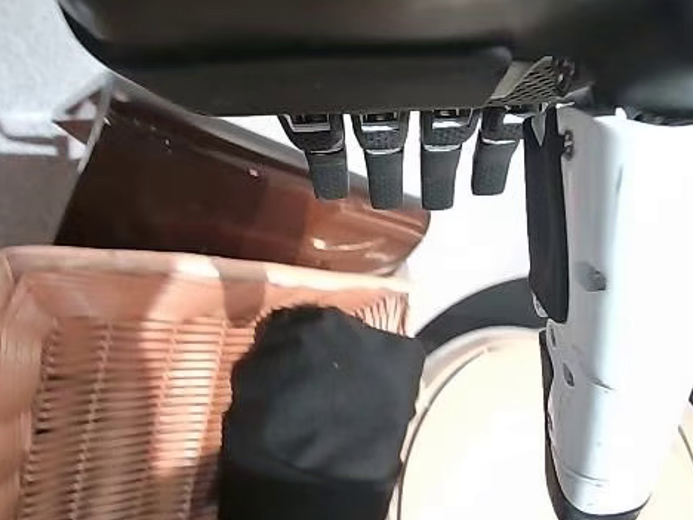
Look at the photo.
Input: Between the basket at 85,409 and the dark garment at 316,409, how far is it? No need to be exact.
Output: 0.12 meters.
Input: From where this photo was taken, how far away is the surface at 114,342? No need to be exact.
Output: 0.28 meters.
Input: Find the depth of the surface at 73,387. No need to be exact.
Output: 0.27 meters.
